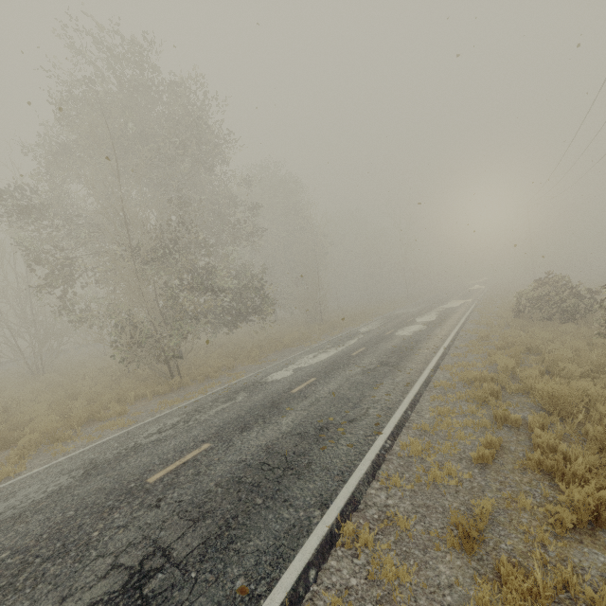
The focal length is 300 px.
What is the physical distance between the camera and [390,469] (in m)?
5.79

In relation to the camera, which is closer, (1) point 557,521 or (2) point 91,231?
(1) point 557,521

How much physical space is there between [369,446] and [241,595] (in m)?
3.60

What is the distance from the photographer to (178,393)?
12781 millimetres

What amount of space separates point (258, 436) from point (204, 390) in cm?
605

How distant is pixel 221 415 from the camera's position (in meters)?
8.98

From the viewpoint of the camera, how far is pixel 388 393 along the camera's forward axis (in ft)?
30.0

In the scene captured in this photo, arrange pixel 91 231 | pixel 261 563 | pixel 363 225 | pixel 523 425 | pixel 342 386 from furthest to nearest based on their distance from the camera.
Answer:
1. pixel 363 225
2. pixel 91 231
3. pixel 342 386
4. pixel 523 425
5. pixel 261 563

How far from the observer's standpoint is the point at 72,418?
10.6 metres

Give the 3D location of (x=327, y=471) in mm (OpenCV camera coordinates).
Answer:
(456, 3172, 5719)

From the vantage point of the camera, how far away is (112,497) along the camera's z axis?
5613 millimetres

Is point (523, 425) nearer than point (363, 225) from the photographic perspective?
Yes

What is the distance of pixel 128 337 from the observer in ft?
41.9

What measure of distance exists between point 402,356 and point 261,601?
35.3ft

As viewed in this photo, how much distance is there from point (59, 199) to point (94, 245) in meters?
2.84

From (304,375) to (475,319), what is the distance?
47.6 ft

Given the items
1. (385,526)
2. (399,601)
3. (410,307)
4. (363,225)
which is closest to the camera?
(399,601)

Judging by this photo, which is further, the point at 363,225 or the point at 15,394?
the point at 363,225

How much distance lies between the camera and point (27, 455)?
8.55 metres

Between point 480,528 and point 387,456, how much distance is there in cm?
235

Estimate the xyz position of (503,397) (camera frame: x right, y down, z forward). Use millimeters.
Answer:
(5504, 2590, 8328)

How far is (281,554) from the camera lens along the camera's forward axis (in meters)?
4.05

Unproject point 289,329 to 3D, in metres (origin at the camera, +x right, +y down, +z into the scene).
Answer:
(-1.28, 2.42, 28.17)
